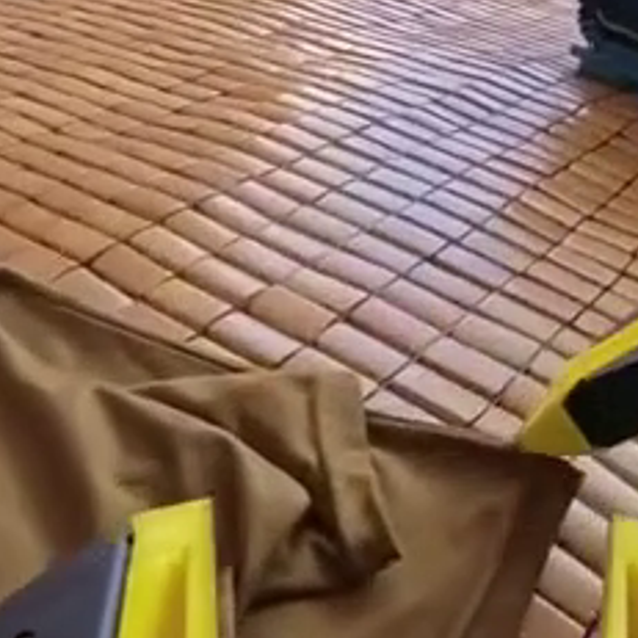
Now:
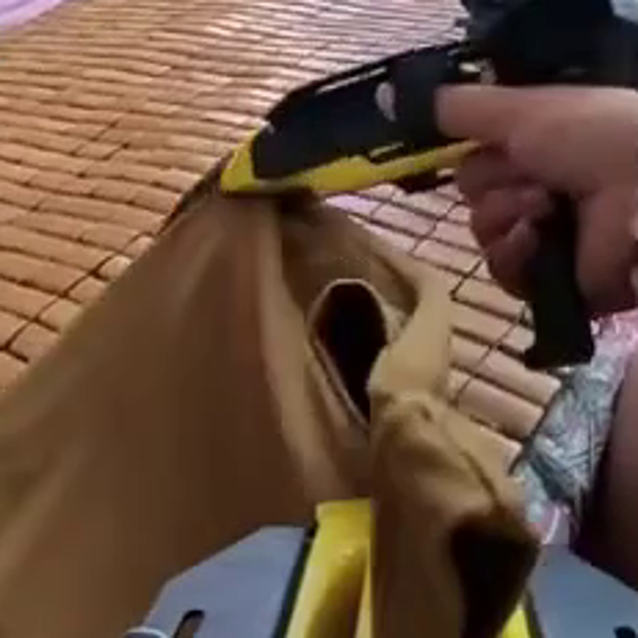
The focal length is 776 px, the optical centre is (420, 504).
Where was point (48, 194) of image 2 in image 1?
[139, 122]
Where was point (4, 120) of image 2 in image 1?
[88, 45]
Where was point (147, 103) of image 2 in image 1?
[249, 58]
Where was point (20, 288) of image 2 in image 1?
[105, 205]
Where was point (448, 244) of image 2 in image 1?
[580, 256]
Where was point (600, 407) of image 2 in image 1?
out of view
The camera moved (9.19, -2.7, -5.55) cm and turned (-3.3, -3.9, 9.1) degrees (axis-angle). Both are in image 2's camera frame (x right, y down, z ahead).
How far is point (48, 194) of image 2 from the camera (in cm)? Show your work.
Match in image 1: (139, 122)
Lens distortion: too large to triangulate
Depth by eye ≈ 61.1 cm
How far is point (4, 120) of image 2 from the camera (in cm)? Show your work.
Match in image 1: (88, 45)
Lens distortion: too large to triangulate
Depth by eye ≈ 72.1 cm
